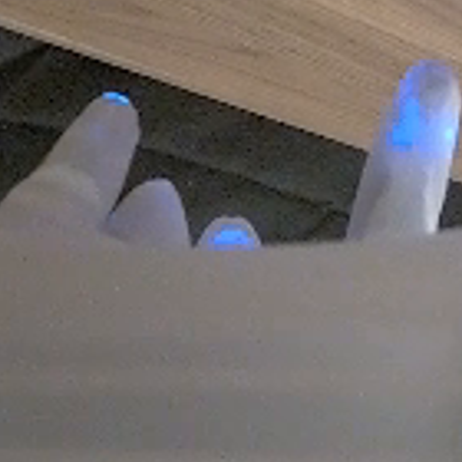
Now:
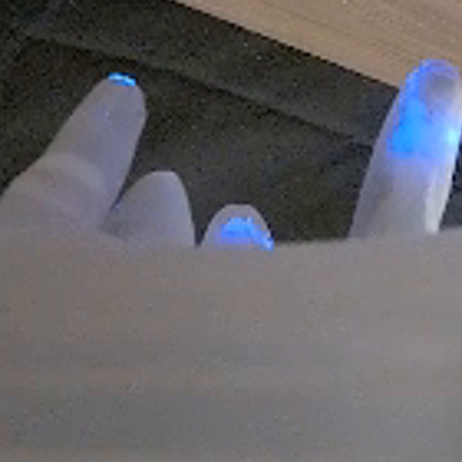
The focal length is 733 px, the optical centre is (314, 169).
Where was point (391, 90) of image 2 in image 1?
[364, 155]
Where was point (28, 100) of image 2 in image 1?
out of view
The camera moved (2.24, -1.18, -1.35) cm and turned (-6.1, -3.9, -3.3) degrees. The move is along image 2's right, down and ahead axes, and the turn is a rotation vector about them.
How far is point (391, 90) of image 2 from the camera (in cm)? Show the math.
In image 1: (364, 155)
Lens distortion: small, but non-square pixels can throw off triangulation
Depth ~ 64.5 cm
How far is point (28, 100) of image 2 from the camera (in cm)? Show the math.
In image 1: out of view, so can't triangulate
Depth ~ 54.3 cm
